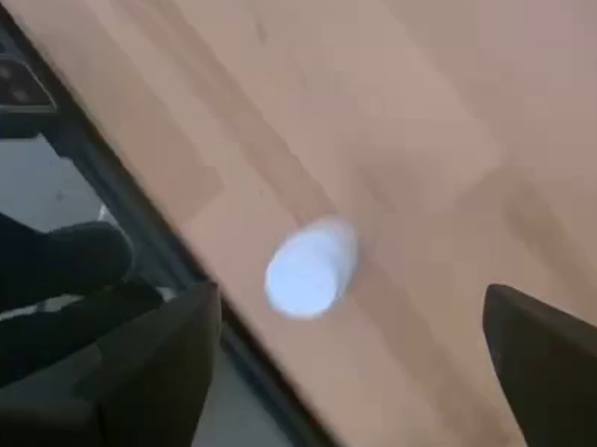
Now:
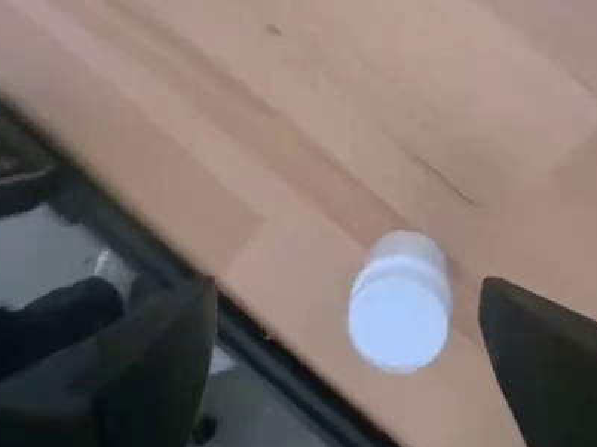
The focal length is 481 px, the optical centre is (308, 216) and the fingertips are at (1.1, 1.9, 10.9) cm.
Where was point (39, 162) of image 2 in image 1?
[45, 100]
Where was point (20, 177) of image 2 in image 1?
[25, 109]
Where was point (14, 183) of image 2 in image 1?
[21, 114]
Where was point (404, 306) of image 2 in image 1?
[308, 267]
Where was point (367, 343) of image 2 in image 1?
[277, 295]
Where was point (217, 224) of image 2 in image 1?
[186, 183]
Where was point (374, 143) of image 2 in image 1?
[322, 141]
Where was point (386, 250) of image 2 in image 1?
[313, 227]
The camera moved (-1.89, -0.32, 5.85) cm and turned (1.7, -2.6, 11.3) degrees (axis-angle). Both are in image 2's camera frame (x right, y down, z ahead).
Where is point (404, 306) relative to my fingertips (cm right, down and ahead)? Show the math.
Same point in image 1: (308, 267)
Lens distortion: small
Corrected for the turn = (308, 267) rotated by (-1.7, 2.6, -11.3) degrees = (341, 278)
Parallax in x = 341 - 404 = -63 px
Pixels from centre = 341 - 308 = 33 px
Depth = (focal length · move right - pixels from centre · move ahead) / parallax = (481 · (-1.89) - 33 · 5.85) / (-63) = (-909.09 - 193.05) / (-63) = -1102.14 / (-63) = 17.5 cm
Right of the camera = (x - centre x) · depth / focal length = (404 - 308) · 17.5 / 481 = 3.5 cm
Down from the camera = (y - centre y) · depth / focal length = (306 - 216) · 17.5 / 481 = 3.3 cm
From the fingertips = (right, down, depth) - fingertips = (3.5, 3.3, 17.5) - (1.1, 1.9, 10.9) = (2.4, 1.4, 6.6) cm
Between the fingers? no
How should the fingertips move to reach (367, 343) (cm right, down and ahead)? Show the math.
Same point in image 1: (277, 295)
Lens distortion: small
Corrected for the turn = (277, 295) rotated by (-1.7, 2.6, -11.3) degrees = (316, 312)
Parallax in x = 316 - 367 = -51 px
Pixels from centre = 316 - 308 = 8 px
Depth = (focal length · move right - pixels from centre · move ahead) / parallax = (481 · (-1.89) - 8 · 5.85) / (-51) = (-909.09 - 46.8) / (-51) = -955.89 / (-51) = 18.7 cm
Right of the camera = (x - centre x) · depth / focal length = (367 - 308) · 18.7 / 481 = 2.3 cm
Down from the camera = (y - centre y) · depth / focal length = (343 - 216) · 18.7 / 481 = 4.9 cm
From the fingertips = (right, down, depth) - fingertips = (2.3, 4.9, 18.7) - (1.1, 1.9, 10.9) = (1.2, 3.0, 7.8) cm
Between the fingers? no
